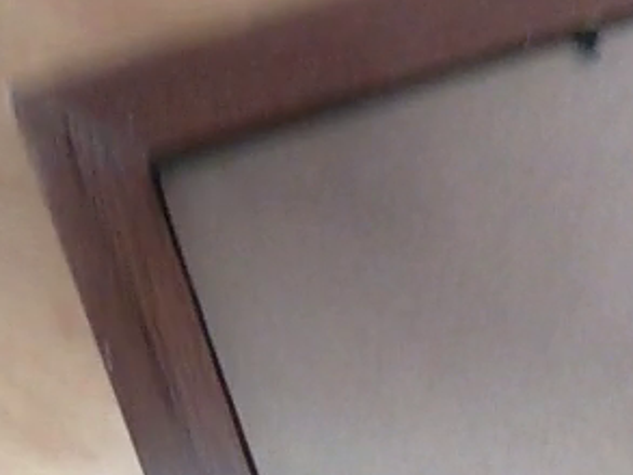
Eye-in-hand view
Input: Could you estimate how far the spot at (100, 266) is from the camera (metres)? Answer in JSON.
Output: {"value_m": 0.134}
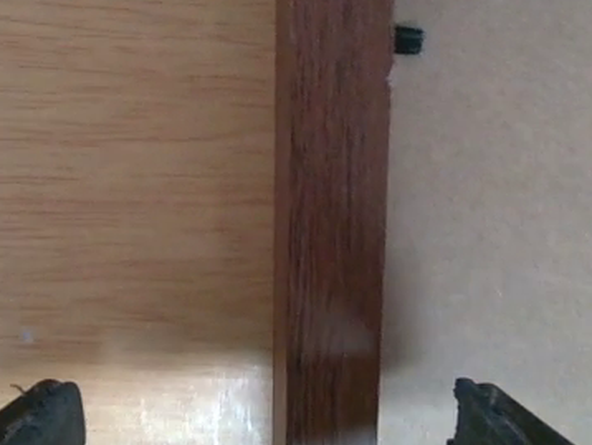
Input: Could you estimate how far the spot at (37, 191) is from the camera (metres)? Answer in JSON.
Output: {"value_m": 0.103}
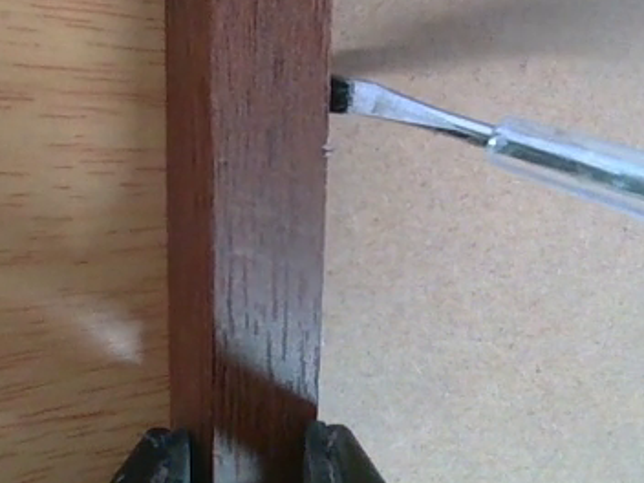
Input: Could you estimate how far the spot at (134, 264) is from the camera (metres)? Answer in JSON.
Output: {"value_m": 0.091}
